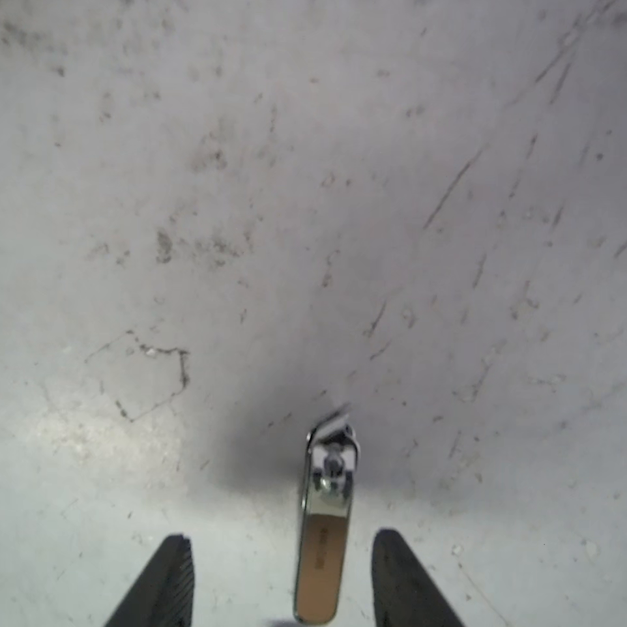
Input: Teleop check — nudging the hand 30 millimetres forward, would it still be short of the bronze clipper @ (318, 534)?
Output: no
